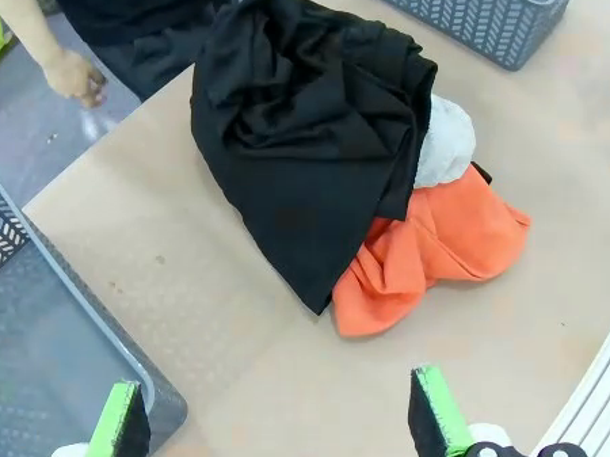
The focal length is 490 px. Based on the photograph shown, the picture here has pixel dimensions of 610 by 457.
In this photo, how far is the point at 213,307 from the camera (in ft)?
1.55

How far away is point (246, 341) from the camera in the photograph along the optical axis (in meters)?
0.46

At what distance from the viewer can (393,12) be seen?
63.7 centimetres

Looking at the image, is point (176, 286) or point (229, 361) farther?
point (176, 286)

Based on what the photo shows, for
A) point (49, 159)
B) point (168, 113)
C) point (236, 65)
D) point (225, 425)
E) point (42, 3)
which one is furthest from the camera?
point (42, 3)

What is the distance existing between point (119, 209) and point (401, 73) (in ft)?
1.10

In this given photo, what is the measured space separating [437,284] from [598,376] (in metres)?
0.31

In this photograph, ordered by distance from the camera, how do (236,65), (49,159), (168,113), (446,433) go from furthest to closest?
(49,159)
(168,113)
(236,65)
(446,433)

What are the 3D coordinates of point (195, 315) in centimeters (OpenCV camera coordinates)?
(-10.7, 8.6, 47.0)

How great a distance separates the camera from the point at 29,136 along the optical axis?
1.73 metres

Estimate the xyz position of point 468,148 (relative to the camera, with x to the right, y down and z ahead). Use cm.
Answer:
(15.6, -7.6, 44.6)

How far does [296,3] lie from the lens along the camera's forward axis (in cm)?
41.3

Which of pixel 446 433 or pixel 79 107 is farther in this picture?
pixel 79 107

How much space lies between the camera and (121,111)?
173.0cm

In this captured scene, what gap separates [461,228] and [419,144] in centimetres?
10.7

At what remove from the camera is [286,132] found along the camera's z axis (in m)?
0.39

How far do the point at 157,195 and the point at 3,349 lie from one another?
0.816ft

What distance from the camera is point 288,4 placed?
0.41m

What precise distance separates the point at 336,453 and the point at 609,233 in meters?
0.38

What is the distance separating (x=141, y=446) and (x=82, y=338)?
394 millimetres

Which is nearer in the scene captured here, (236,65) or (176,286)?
(236,65)

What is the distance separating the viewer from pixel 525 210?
1.640ft

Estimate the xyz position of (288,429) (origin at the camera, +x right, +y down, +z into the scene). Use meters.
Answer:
(-0.014, 0.182, 0.420)
